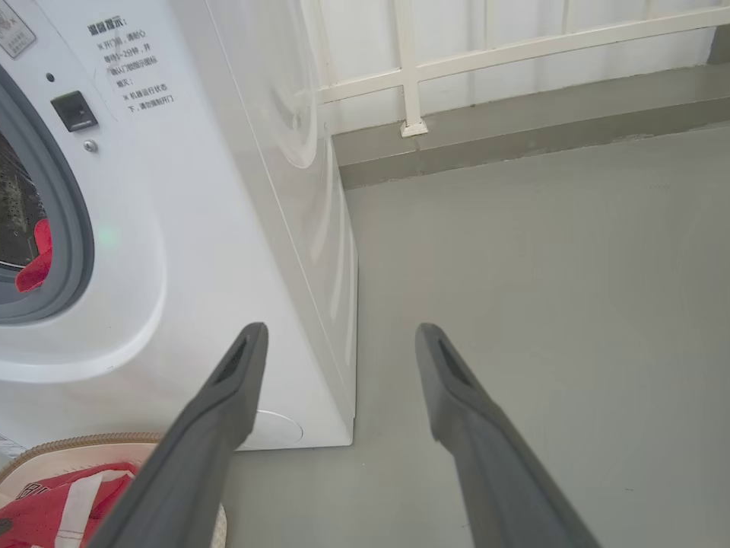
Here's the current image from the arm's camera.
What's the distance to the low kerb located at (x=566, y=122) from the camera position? Its depth is about 90.9 cm.
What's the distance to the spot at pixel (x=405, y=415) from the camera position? Its depth is about 50.8 cm.
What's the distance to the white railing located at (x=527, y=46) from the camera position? Its depth is about 87.9 cm.
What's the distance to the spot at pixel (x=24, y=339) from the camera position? Its depth is about 35.9 cm.
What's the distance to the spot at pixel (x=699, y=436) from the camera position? Its depth is about 42.9 cm.
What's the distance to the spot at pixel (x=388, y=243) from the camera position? Its depth is about 79.9 cm.
